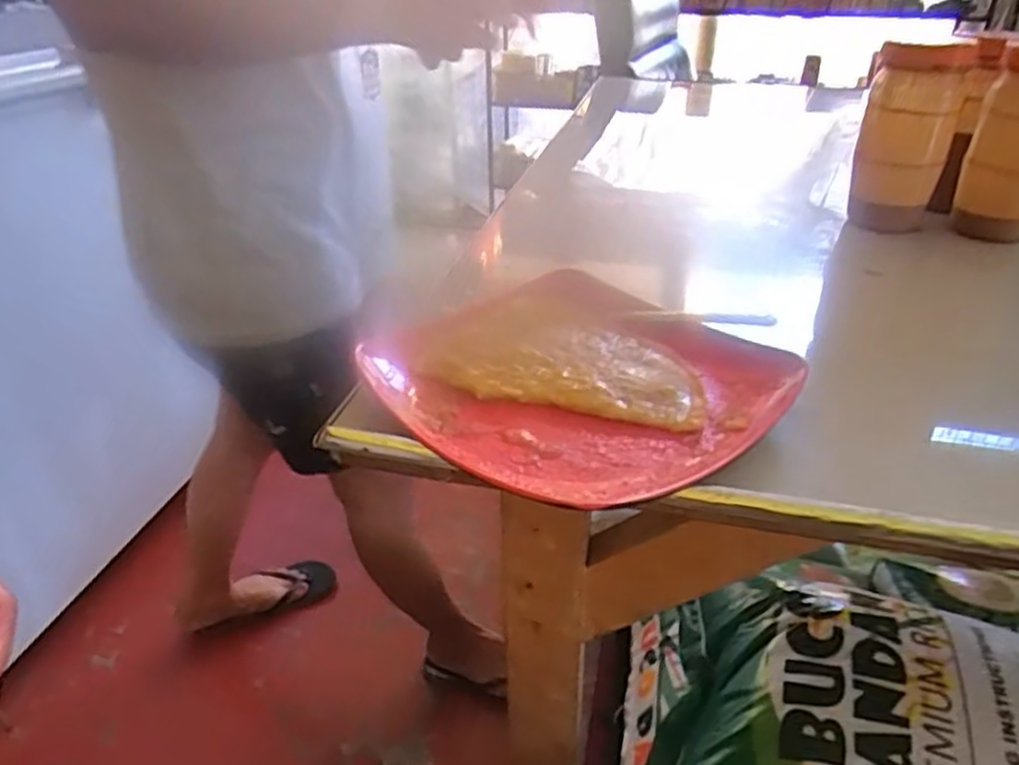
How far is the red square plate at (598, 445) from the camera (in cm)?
41.8
